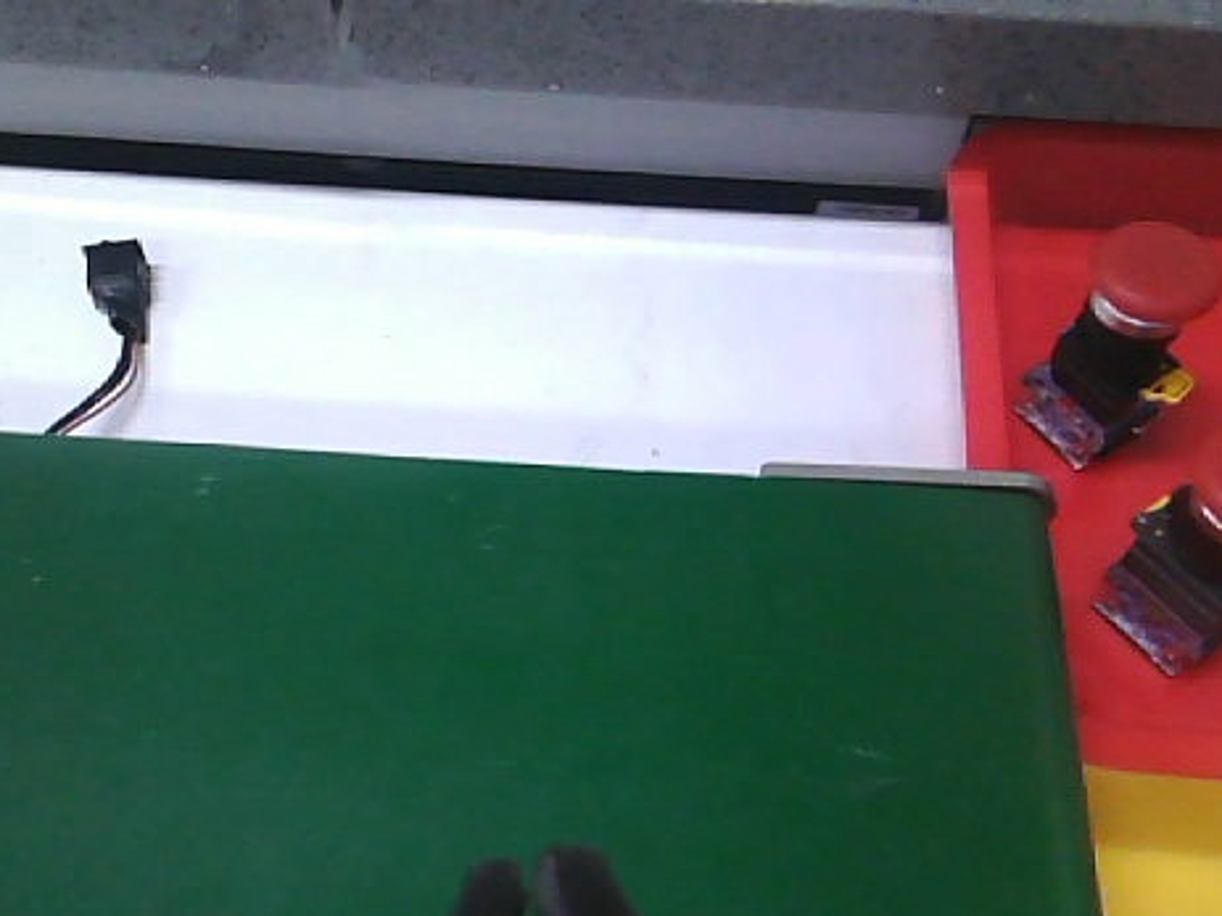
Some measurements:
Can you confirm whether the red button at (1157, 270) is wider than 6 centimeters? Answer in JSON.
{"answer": false}
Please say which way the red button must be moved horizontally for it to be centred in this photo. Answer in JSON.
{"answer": "left"}
